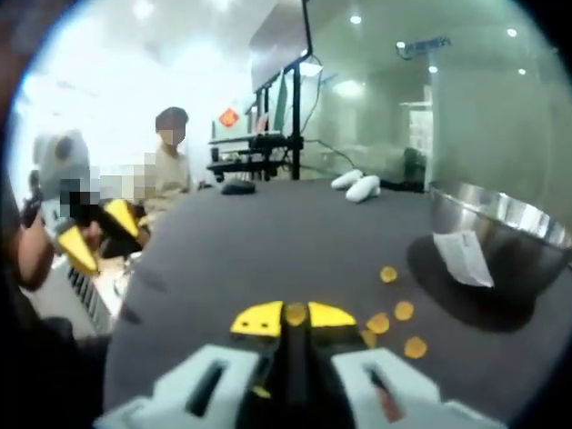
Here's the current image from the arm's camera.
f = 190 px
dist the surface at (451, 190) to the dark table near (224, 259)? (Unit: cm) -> 28
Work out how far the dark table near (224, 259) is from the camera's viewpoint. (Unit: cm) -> 20
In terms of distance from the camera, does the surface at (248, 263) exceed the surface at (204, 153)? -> no
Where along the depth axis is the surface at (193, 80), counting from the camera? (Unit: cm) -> 261
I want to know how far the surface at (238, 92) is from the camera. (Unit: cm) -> 299
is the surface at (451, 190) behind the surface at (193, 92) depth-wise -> no
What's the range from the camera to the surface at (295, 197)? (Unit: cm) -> 43
